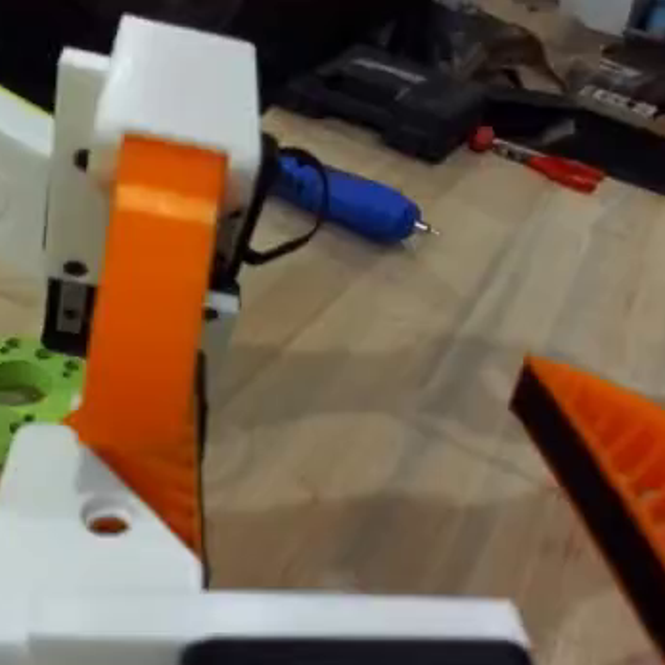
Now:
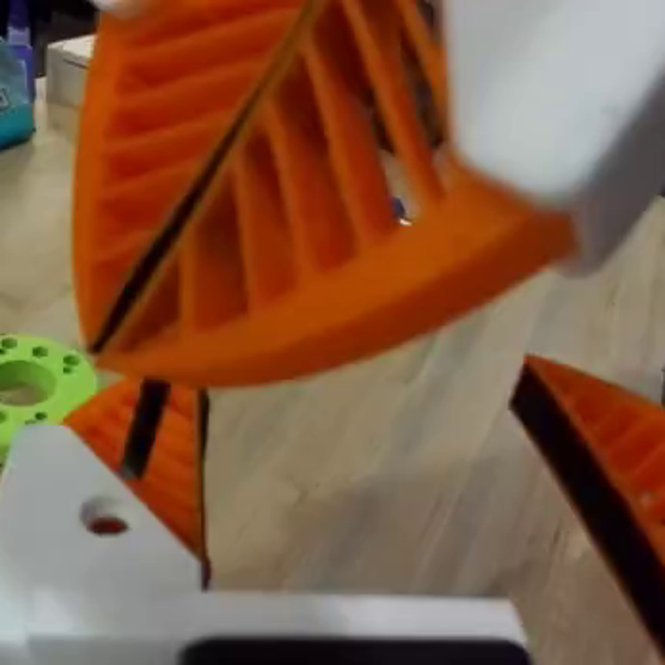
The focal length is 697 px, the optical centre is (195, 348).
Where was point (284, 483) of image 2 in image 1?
[295, 485]
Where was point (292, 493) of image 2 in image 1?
[302, 495]
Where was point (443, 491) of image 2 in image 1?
[455, 495]
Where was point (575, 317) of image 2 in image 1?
[592, 321]
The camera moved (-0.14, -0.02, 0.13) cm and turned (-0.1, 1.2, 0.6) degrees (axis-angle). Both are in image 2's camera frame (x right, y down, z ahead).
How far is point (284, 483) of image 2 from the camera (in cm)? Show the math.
Match in image 1: (295, 485)
Lens distortion: small
Without the rotation = (295, 485) rotated by (0.1, -1.2, -0.6) degrees = (282, 482)
Shift in x = 282 - 284 = -2 px, too small to triangulate
Depth ≈ 38.3 cm
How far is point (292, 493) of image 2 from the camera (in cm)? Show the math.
Match in image 1: (302, 495)
Lens distortion: small
Without the rotation = (302, 495) rotated by (0.1, -1.2, -0.6) degrees = (289, 492)
Shift in x = 289 - 292 = -3 px, too small to triangulate
Depth ≈ 37.9 cm
